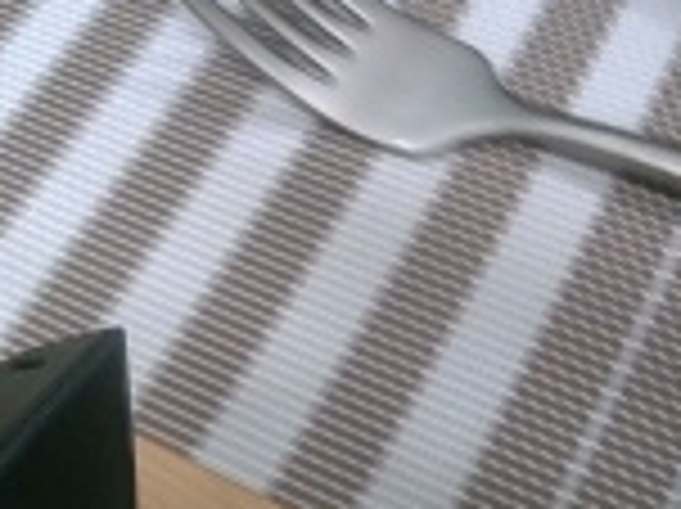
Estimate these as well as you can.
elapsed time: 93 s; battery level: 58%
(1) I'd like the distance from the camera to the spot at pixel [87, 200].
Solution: 153 mm
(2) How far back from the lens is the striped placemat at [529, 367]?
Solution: 131 mm
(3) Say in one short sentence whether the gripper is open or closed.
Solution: I can't tell, because only one black part is visible at the edge of the view.
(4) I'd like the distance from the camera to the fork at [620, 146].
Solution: 142 mm
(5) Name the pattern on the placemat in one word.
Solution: Striped
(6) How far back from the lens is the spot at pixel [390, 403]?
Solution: 131 mm
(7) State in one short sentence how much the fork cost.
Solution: The photo can't tell me what the fork cost.
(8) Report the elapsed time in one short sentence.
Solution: The elapsed time is 93 s.
